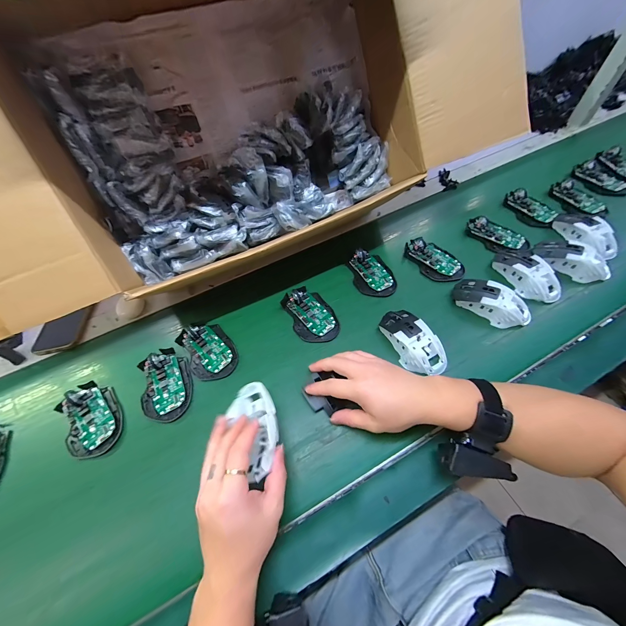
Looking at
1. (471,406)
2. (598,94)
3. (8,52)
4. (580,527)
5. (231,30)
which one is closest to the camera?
(471,406)

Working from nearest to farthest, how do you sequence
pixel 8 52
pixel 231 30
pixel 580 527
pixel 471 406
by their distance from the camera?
pixel 471 406, pixel 8 52, pixel 231 30, pixel 580 527

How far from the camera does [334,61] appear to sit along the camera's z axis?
49.0cm

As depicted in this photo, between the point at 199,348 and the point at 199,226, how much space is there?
0.664 ft

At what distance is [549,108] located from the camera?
2.469ft

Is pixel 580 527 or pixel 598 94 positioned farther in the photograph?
pixel 580 527

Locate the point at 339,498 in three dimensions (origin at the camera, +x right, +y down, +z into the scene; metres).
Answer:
(0.032, 0.224, 0.319)

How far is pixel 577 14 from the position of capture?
2.467ft

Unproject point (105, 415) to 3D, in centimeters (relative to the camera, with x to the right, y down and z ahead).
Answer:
(-30.0, 14.8, 38.2)

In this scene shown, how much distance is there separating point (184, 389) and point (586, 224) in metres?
0.742

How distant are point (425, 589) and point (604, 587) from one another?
0.208m

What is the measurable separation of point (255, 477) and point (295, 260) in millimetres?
575

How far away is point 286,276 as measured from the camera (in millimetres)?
771

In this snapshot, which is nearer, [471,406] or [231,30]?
[471,406]

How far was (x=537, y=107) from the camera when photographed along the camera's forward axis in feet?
2.474

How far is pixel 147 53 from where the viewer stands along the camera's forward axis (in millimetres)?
399

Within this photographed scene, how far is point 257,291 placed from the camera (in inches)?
29.88

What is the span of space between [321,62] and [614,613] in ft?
2.934

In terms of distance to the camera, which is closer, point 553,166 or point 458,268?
point 458,268

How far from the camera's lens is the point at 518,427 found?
0.950 feet

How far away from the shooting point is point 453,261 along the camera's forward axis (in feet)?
1.604

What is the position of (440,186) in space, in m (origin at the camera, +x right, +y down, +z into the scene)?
(0.309, -0.306, 0.638)

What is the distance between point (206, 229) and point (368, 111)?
373mm
